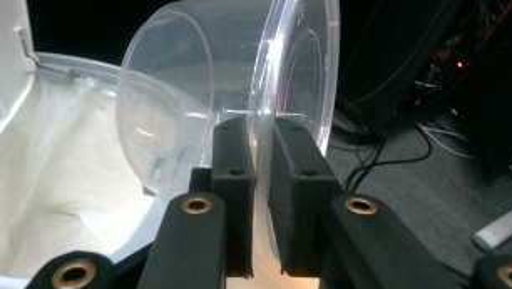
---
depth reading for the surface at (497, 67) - 1.6 m
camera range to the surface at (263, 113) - 0.1 m
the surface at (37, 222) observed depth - 0.4 m
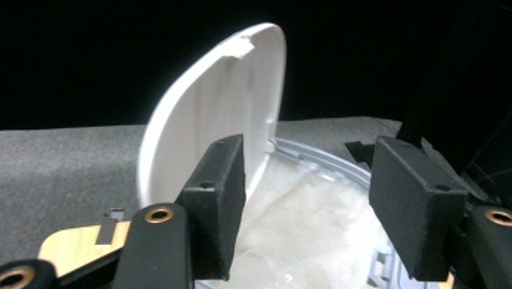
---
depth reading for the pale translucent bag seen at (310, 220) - 0.4 m
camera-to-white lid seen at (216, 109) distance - 0.2 m
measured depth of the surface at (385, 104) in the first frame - 1.5 m
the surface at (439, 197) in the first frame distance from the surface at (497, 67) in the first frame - 0.6 m
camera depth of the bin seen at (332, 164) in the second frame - 0.3 m
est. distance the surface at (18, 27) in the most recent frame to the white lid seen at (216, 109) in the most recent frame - 1.1 m
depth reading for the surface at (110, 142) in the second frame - 1.5 m
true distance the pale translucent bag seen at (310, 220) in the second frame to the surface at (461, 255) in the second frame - 0.3 m
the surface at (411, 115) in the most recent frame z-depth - 1.4 m
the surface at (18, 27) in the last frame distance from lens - 1.0 m
